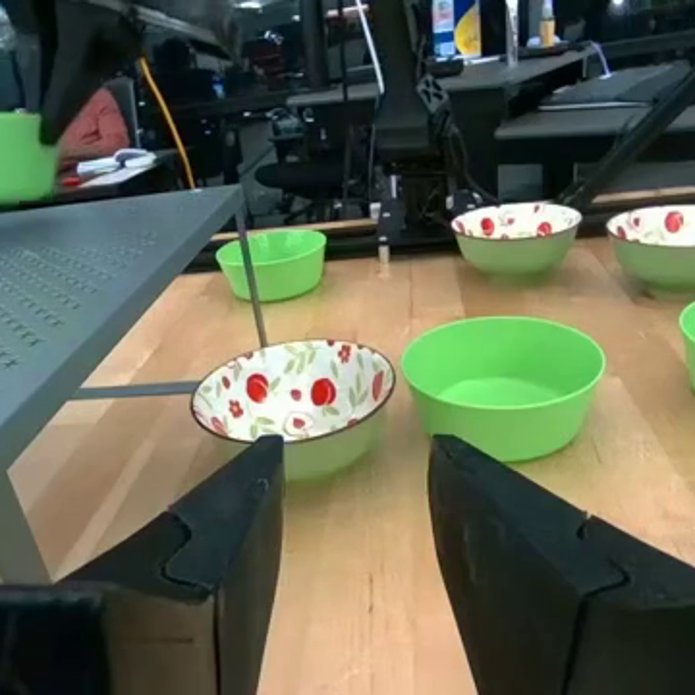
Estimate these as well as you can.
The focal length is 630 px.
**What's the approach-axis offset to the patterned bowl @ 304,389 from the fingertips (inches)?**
11.7 inches ahead.

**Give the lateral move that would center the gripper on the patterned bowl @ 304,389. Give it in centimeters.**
About 1.0 centimeters left, I think.

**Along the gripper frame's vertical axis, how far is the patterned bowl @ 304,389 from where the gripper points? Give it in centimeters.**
You'd move 11.2 centimeters down.

